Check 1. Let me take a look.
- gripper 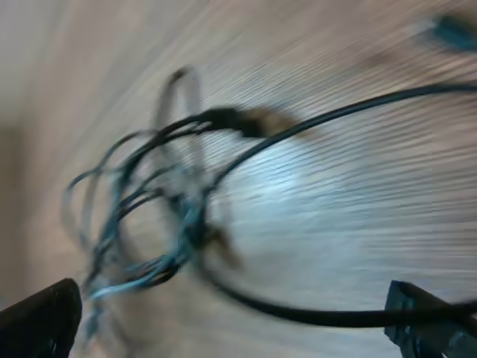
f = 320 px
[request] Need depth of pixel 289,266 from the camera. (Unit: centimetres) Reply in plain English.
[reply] Pixel 289,266 lies at roughly 18.0 cm from the camera.
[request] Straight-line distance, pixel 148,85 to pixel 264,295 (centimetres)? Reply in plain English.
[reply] From pixel 148,85 to pixel 264,295 it is 21.2 cm.
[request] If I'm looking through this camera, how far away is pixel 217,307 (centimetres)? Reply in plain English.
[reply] From where the picture was taken, pixel 217,307 is about 22.8 cm away.
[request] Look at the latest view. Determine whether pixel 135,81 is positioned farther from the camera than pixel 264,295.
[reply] yes
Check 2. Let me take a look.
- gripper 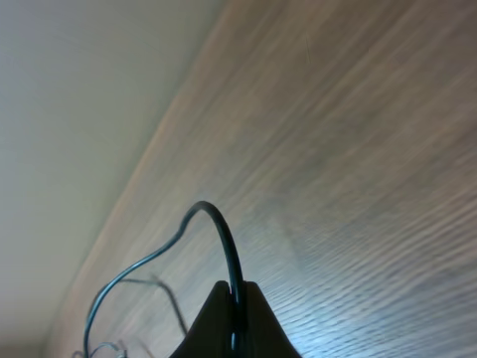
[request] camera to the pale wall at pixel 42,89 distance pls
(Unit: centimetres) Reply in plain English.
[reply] From where the picture was taken, the pale wall at pixel 42,89 is about 43.3 cm away.
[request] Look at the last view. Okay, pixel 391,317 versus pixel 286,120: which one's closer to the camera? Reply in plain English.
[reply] Of pixel 391,317 and pixel 286,120, nearest the camera position is pixel 391,317.
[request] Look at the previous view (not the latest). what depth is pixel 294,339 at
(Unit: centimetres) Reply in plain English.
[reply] Pixel 294,339 is at a depth of 17.8 cm.
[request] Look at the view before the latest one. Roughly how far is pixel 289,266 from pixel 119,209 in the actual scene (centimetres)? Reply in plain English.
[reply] The vector from pixel 289,266 to pixel 119,209 has a length of 23.3 cm.
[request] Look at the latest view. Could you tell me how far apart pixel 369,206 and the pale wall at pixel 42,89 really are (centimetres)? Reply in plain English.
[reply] Taking depth into account, pixel 369,206 and the pale wall at pixel 42,89 are 44.2 cm apart.
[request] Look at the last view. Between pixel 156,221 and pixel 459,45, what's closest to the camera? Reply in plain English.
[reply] Comparing pixel 156,221 with pixel 459,45, the nearer to the camera is pixel 459,45.
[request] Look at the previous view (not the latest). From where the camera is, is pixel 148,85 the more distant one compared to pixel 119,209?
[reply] no
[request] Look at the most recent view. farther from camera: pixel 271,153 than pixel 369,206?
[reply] yes
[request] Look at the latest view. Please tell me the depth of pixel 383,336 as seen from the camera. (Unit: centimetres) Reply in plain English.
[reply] Pixel 383,336 lies at roughly 17.2 cm from the camera.
